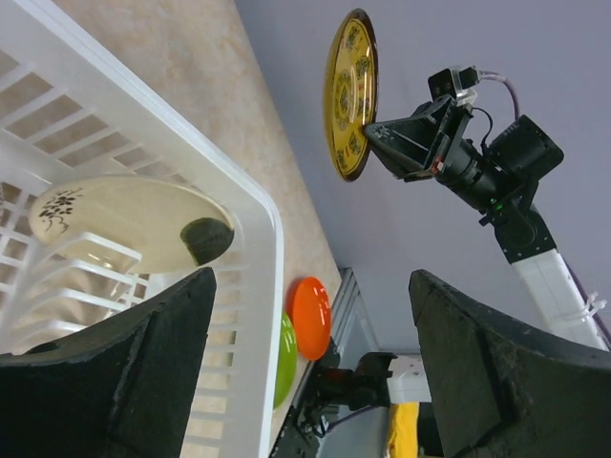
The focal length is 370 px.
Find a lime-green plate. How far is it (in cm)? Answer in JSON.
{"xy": [287, 355], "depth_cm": 60.3}
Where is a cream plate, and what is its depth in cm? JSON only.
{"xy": [138, 212], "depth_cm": 29.2}
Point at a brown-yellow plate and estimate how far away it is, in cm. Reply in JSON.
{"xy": [350, 76], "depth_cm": 36.8}
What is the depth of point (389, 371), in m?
0.612
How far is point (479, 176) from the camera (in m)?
0.453
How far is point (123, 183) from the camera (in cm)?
25.3
